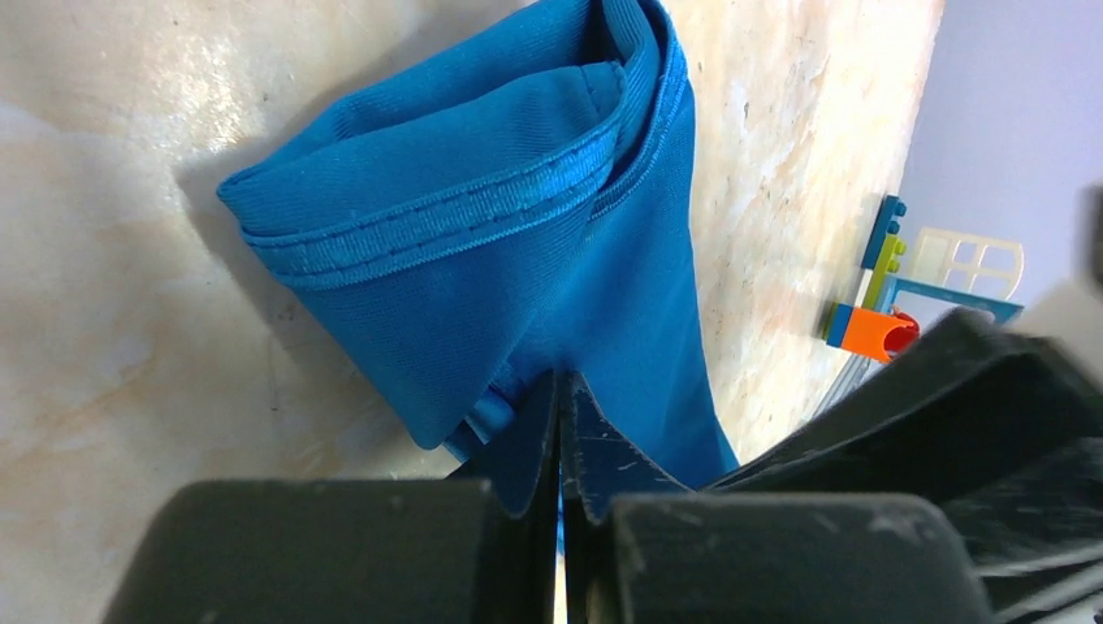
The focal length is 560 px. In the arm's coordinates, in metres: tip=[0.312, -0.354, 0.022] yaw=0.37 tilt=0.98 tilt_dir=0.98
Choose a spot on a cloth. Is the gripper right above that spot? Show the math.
Cloth: at (465, 217)
Spot straight below the gripper: (533, 374)
Gap right in the picture: about -0.047 m
Gap up in the picture: about 0.055 m
Picture right, in the arm's axes = (cos(yaw), sin(yaw)) = (cos(0.37), sin(0.37)) = (0.932, 0.362)
Picture up, in the arm's axes = (-sin(yaw), cos(yaw)) = (-0.362, 0.932)
Move = gap right * picture right + gap up * picture up = -0.047 * (0.932, 0.362) + 0.055 * (-0.362, 0.932) = (-0.064, 0.034) m
New position = tip + move = (0.312, -0.354) + (-0.064, 0.034) = (0.248, -0.320) m
Distance to move = sqrt((-0.064)^2 + 0.034^2) = 0.072 m
Lined up (within 0.02 m)? 0.072 >= 0.02, so no
